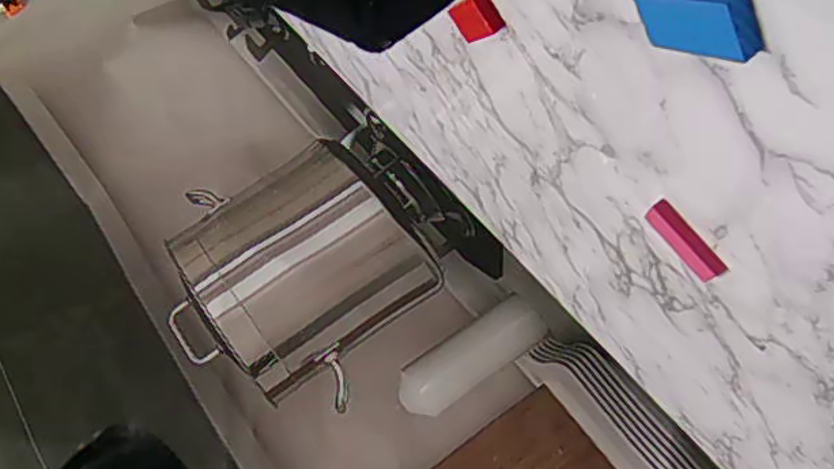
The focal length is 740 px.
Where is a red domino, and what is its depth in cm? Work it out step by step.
Location: (665, 222)
Edges: (653, 205), (716, 275)
Size in pixels = √((716 − 653)² + (275 − 205)²) = 94 px
True size ≈ 4.3 cm
Depth = focal length × true size ÷ size in pixels = 740 × 4.3 ÷ 94 = 33.9 cm
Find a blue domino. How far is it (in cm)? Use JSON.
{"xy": [702, 21], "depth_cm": 21.6}
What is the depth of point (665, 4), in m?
0.226
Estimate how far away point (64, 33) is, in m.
1.015
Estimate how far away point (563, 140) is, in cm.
40.0
